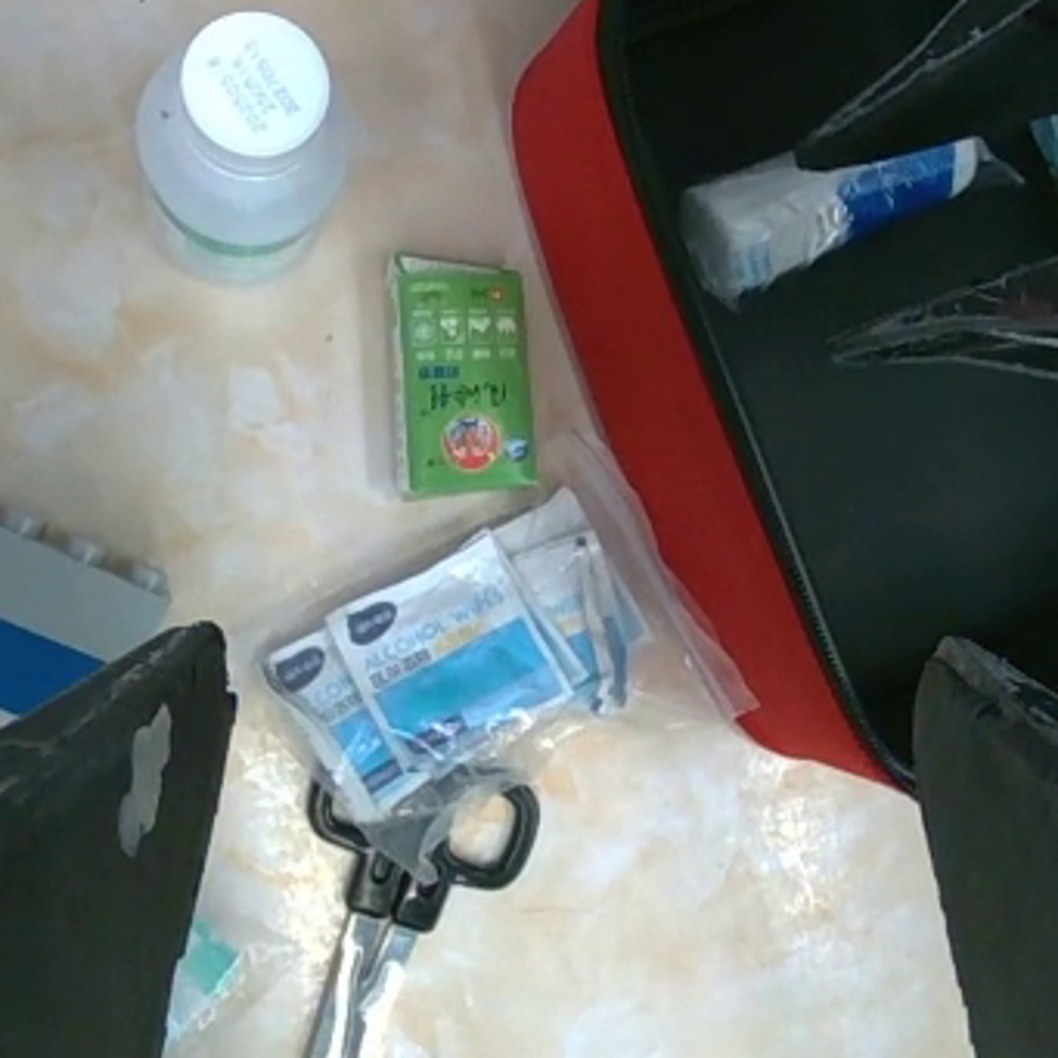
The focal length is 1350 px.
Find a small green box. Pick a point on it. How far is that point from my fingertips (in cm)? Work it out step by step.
Where the fingertips would meet: pixel (558, 674), depth: about 14.9 cm
Small green box: pixel (457, 305), depth: about 35.0 cm
Ahead = object depth - fingertip depth = 35.0 - 14.9 = 20.1 cm
Right of the fingertips: about -2.6 cm
Down from the fingertips: about -7.0 cm
Straight-line distance = sqrt(ahead^2 + right^2 + down^2) = sqrt(20.1^2 + (-2.6)^2 + (-7.0)^2) = 21.4 cm
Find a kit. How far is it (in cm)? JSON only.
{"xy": [898, 507], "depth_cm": 39.7}
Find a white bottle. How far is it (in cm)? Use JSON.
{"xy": [240, 134], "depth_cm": 25.8}
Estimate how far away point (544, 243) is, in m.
0.367
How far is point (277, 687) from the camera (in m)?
0.348
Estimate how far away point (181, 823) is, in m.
0.132
